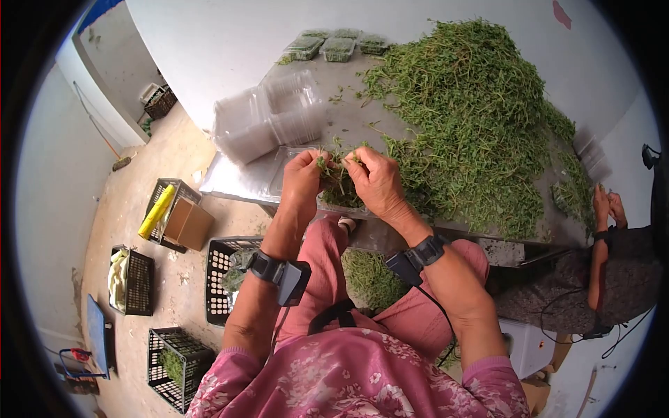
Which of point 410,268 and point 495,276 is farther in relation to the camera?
point 495,276

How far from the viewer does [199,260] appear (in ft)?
3.934

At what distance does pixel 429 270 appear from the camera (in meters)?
0.303

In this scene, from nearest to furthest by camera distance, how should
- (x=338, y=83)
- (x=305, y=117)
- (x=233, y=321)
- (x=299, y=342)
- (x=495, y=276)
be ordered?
(x=233, y=321) < (x=299, y=342) < (x=305, y=117) < (x=338, y=83) < (x=495, y=276)

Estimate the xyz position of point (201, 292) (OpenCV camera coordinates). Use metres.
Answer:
(-0.917, 0.499, 1.105)

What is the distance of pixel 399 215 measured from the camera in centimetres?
29.8

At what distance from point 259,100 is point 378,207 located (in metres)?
0.330

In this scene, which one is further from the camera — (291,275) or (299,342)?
(299,342)

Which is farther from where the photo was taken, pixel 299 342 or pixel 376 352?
pixel 299 342

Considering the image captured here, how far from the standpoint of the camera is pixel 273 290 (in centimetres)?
29.6

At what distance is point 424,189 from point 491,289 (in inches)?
38.53

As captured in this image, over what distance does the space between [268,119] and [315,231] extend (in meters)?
0.301

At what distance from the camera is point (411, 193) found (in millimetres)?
412

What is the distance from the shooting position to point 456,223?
1.296 ft

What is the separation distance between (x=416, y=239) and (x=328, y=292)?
28.6 centimetres

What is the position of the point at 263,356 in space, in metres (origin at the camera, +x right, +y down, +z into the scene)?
(-0.121, 0.216, 0.260)

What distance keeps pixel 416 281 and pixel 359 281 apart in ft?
2.717

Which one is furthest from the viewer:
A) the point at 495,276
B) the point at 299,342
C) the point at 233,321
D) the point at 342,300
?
the point at 495,276

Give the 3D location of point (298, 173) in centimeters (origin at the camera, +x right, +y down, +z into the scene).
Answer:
(-6.3, -6.0, 29.9)

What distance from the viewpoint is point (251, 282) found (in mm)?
283

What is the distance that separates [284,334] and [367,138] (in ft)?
1.615

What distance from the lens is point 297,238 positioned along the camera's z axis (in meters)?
0.309

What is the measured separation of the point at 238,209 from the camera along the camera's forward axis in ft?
4.213
